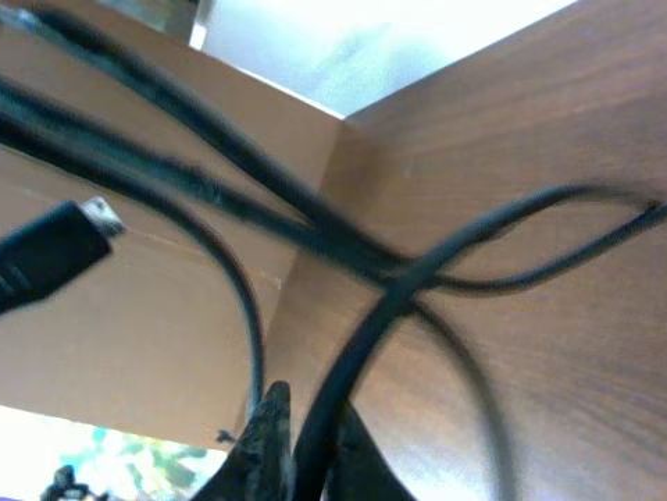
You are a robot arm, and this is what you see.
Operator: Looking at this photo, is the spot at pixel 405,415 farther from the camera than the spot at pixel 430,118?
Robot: No.
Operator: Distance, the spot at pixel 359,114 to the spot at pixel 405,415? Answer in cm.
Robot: 67.7 cm.
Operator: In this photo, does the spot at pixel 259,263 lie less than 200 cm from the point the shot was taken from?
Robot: Yes.
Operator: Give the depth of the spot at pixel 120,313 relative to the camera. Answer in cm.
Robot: 91.4 cm.
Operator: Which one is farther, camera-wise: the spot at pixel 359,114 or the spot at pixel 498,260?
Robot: The spot at pixel 359,114.
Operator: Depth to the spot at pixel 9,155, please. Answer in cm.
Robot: 82.3 cm.
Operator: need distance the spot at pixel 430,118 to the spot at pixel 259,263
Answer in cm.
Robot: 50.4 cm.
